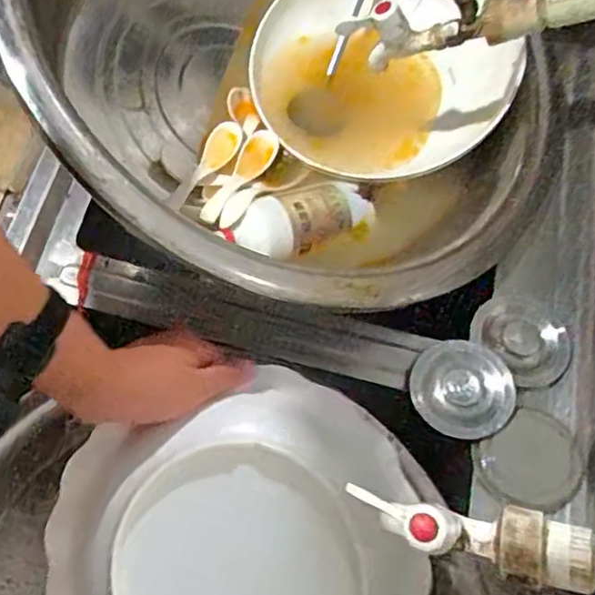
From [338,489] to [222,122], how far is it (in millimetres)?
438

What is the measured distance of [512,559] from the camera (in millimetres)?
401

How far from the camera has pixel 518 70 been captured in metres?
0.72

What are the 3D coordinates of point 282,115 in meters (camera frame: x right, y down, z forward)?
(-0.019, -0.216, 0.769)

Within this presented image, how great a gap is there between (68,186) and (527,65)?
49.6 centimetres

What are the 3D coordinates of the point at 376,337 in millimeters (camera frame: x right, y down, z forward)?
(70, 36, 629)

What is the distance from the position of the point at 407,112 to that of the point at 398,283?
283 millimetres

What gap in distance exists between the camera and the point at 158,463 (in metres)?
0.48

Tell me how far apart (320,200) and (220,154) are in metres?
0.13

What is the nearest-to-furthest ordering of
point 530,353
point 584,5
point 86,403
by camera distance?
1. point 86,403
2. point 584,5
3. point 530,353

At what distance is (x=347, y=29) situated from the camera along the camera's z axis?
607 millimetres

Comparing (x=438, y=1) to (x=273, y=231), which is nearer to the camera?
(x=273, y=231)

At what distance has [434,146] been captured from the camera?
743 millimetres

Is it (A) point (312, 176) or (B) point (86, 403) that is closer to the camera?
(B) point (86, 403)

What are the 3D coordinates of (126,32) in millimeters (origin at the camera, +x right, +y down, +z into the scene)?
(-202, -316, 742)

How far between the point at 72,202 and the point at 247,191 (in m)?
0.18

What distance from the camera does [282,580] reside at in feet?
1.58

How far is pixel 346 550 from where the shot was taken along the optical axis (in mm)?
484

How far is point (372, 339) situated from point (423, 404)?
7.1cm

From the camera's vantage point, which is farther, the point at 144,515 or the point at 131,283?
the point at 131,283

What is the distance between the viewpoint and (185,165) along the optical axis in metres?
0.70

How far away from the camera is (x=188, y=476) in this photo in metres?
0.48

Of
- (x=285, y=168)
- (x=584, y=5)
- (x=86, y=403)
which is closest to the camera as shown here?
(x=86, y=403)
